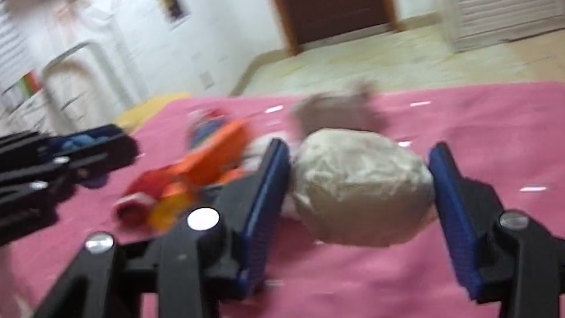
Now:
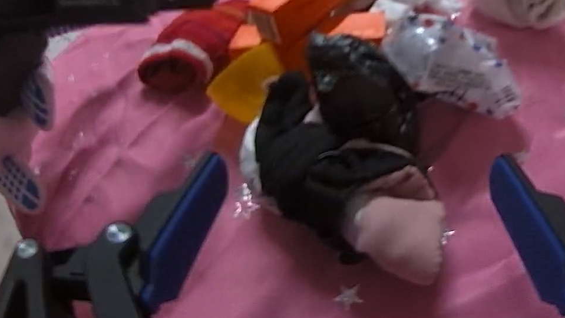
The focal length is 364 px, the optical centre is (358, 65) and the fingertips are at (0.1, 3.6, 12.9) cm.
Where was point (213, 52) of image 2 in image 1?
[158, 198]
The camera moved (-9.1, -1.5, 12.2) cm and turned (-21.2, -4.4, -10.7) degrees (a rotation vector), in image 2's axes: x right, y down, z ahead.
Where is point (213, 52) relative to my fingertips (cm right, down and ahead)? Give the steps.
Same point in image 1: (158, 198)
Lens distortion: too large to triangulate
Estimated depth ~ 20.9 cm
Right of the camera ~ -8.8 cm
Down from the camera ~ -0.8 cm
From the fingertips = (right, down, depth) - fingertips = (-8.8, -0.8, 20.9) - (0.1, 3.6, 12.9) = (-8.9, -4.4, 8.0) cm
If I closed now, would that point be between the fingertips? no
